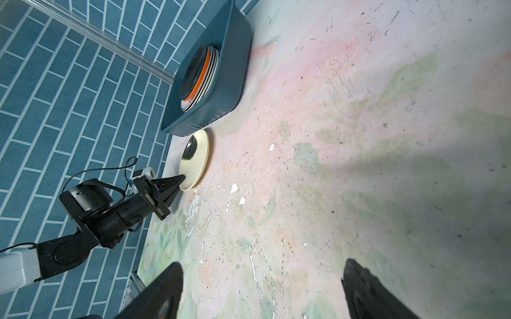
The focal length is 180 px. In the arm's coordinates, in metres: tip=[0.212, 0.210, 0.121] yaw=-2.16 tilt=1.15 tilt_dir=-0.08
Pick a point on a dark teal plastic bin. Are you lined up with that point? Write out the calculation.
Dark teal plastic bin: pixel (227, 33)
Where the gripper would land if lowered straight down: (348, 265)
Gap right in the image ~ -0.112 m
Gap up in the image ~ 0.373 m
Image right, in the arm's axes = (cos(yaw), sin(yaw)) = (cos(-2.16), sin(-2.16)) = (-0.556, -0.831)
Image up, in the arm's axes = (-sin(yaw), cos(yaw)) = (0.831, -0.556)
Move = gap right * image right + gap up * image up = -0.112 * (-0.556, -0.831) + 0.373 * (0.831, -0.556) = (0.372, -0.114) m
New position = tip + move = (0.212, 0.210) + (0.372, -0.114) = (0.584, 0.096) m
Distance to move = sqrt(0.372**2 + (-0.114)**2) = 0.389 m
Lined up (within 0.02 m)? 0.389 >= 0.02, so no
